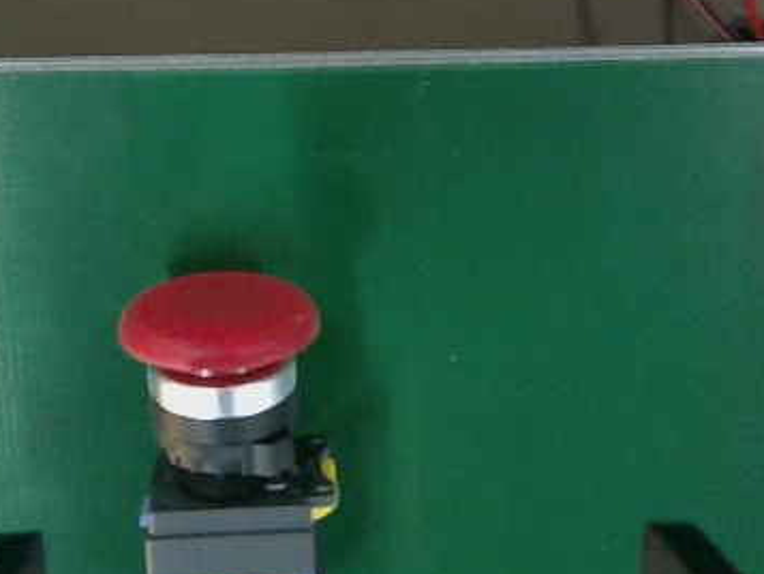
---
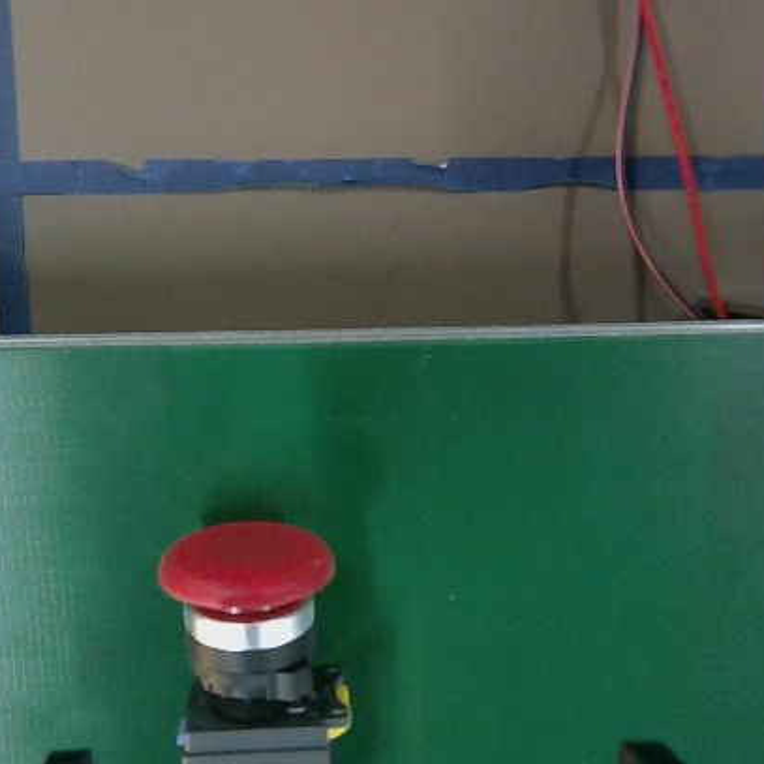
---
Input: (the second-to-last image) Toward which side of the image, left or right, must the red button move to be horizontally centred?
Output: Right.
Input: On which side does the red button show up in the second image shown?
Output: Left.
